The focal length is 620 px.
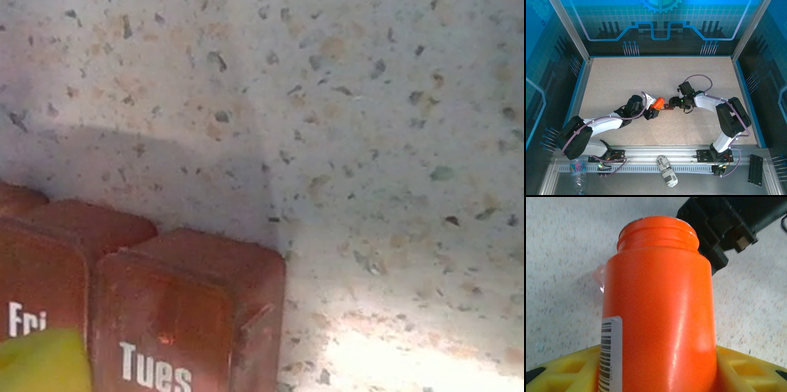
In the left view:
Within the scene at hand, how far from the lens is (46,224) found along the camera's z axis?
119 mm

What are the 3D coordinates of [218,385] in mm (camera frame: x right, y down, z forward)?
(-7, 30, 104)

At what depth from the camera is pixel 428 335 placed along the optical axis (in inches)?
4.31

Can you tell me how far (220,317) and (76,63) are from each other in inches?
2.55

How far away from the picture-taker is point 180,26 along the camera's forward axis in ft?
0.39

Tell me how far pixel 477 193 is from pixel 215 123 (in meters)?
0.05

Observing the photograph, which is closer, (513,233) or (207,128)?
(513,233)

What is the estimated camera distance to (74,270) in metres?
0.11

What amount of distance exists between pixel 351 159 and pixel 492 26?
0.03 metres

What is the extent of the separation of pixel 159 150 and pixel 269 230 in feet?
0.09

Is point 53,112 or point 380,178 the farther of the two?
point 53,112

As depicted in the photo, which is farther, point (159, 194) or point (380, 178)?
point (159, 194)

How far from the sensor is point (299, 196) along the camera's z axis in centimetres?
11.5

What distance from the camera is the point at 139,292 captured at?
10.7cm

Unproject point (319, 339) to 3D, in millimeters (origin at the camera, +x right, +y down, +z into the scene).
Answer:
(11, 27, 120)

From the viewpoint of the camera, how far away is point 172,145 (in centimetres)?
12.5

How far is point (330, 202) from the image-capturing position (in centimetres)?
11.2

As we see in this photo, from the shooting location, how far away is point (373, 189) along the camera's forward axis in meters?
0.11

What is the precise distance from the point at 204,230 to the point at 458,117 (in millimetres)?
55

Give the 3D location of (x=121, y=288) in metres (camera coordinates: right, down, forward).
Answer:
(-0.024, 0.015, 0.109)

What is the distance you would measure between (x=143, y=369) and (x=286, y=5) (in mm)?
68
